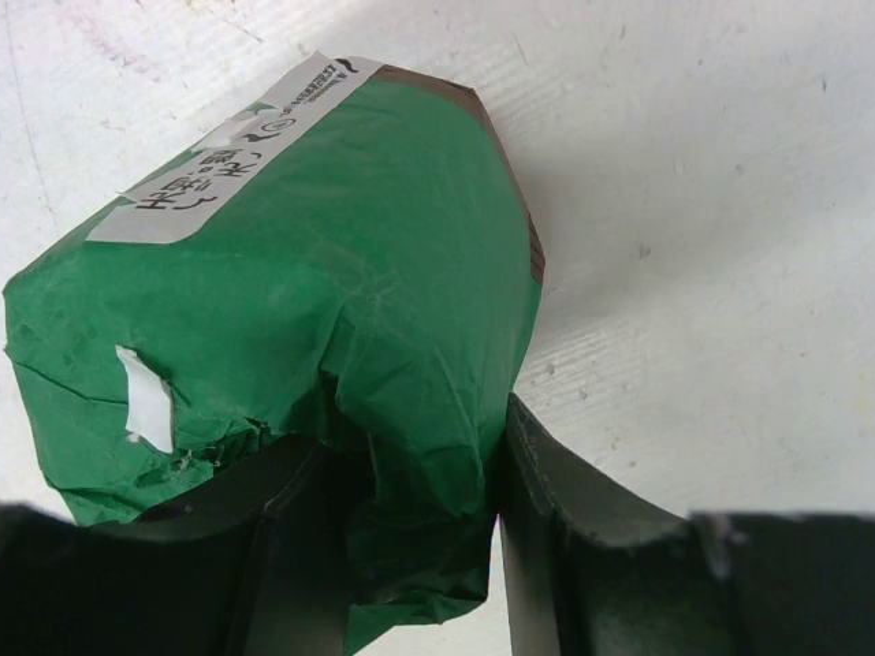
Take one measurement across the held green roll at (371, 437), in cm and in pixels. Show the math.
Real size ~ 11.0 cm
Edges: (169, 162), (486, 594)
Apparent size = sqrt((486 - 169)**2 + (594 - 162)**2) = 536 px
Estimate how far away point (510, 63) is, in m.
0.211
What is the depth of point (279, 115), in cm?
14.1
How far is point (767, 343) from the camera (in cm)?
22.9
